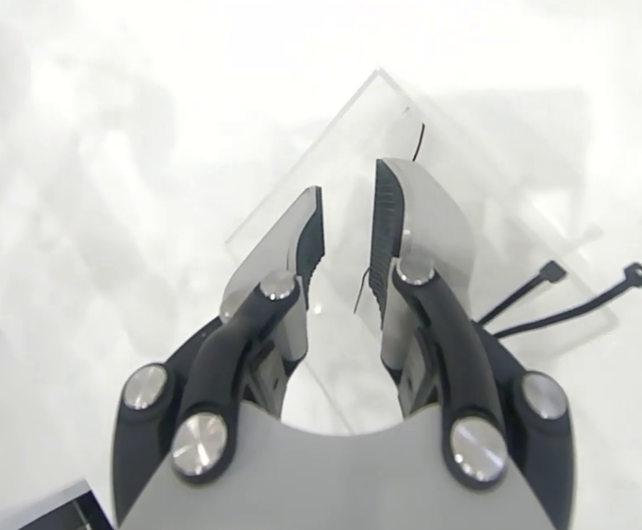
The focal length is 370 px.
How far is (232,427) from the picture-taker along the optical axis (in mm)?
67

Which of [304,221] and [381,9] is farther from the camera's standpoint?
[381,9]

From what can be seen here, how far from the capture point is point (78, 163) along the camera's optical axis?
252 millimetres

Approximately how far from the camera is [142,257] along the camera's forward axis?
23.7 centimetres

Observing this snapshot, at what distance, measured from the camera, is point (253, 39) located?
159 millimetres

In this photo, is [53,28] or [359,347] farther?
[53,28]

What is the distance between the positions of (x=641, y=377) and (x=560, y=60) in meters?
0.107

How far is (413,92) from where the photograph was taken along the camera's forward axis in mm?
131

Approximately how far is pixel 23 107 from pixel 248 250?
0.235 m

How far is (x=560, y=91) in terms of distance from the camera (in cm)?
10.7

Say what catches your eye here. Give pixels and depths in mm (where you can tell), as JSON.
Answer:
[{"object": "thin black strand", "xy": [360, 285]}, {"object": "tray", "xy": [499, 207], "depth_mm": 128}]

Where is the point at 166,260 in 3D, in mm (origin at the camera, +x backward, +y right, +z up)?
(-228, -92, 6)

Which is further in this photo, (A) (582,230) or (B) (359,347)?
(B) (359,347)

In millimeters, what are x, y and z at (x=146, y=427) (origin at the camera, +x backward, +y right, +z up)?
(-73, -30, -27)

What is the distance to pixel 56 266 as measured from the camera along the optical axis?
0.298 metres

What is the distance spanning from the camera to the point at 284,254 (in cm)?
9.8

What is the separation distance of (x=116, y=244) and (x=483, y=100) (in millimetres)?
236

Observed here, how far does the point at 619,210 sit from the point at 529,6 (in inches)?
2.92
